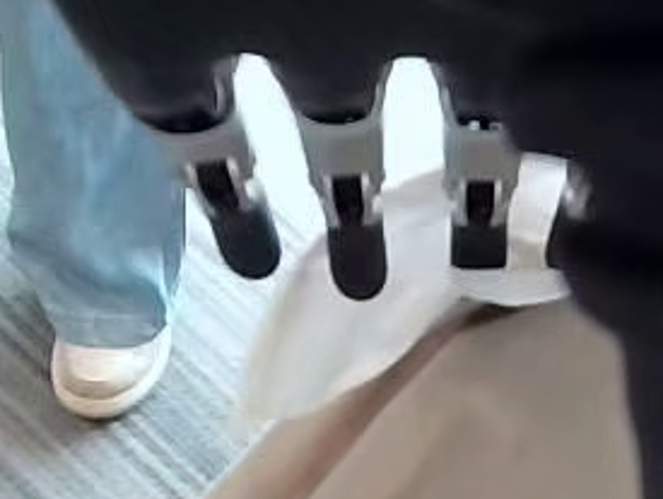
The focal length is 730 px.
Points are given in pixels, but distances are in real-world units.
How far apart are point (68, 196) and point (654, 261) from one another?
572 mm

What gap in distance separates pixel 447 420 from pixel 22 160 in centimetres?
44.7

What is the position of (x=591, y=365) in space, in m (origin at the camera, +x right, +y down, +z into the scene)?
(0.078, 0.034, 0.208)

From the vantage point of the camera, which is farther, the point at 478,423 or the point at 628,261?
the point at 478,423

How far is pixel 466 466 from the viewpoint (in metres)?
0.24

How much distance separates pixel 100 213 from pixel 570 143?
56.6 centimetres

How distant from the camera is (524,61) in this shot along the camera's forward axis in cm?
6.1

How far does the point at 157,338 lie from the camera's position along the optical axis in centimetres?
68.7

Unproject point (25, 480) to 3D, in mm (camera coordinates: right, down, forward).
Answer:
(-237, 184, 600)

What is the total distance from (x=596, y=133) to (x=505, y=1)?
14 mm

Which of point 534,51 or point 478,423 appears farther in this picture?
point 478,423

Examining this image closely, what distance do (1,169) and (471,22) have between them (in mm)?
806

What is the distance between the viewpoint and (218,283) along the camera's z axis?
785 millimetres

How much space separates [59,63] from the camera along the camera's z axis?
0.53 metres

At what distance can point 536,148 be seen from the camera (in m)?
0.06

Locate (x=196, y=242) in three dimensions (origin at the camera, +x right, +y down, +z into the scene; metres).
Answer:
(-0.138, -0.004, 0.813)

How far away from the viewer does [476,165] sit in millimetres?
147

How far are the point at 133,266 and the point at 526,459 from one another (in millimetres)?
457

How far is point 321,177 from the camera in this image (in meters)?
0.17

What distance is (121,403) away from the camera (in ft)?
2.15
